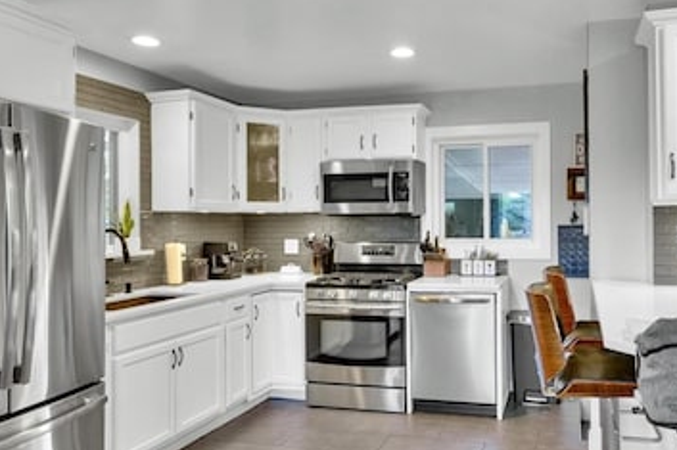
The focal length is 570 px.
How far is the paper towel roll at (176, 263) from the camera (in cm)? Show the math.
Edges: (175, 242), (175, 284)
True size ≈ 29.3 cm
Size in the image = 284 − 242 = 42 px
Distance = focal length × true size / size in the image = 570 × 29.3 / 42 = 397.6 cm
